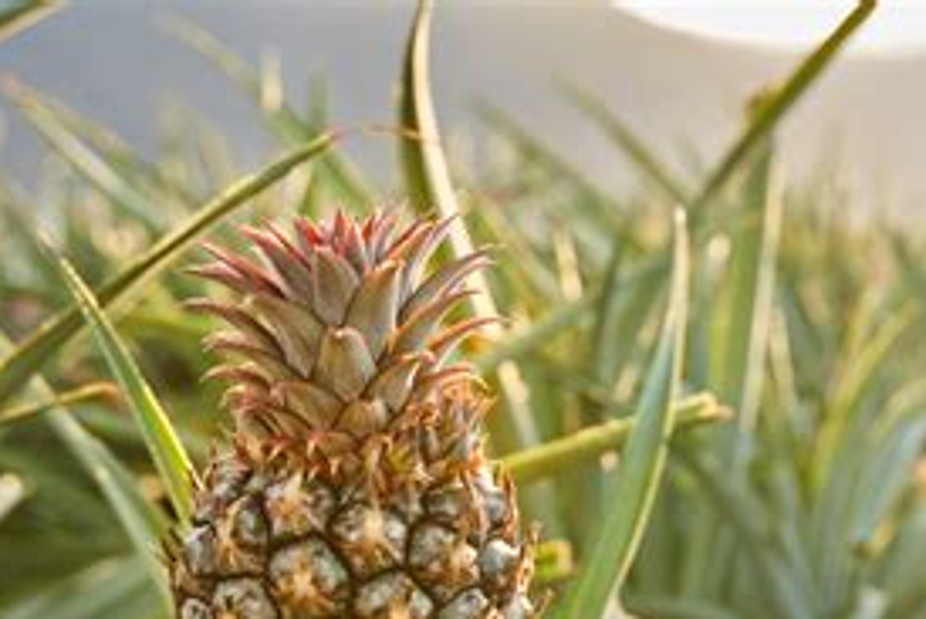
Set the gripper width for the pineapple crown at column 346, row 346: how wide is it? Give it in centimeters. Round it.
11 cm
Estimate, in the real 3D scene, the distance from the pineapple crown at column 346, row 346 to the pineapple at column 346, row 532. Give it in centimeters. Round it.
7 cm
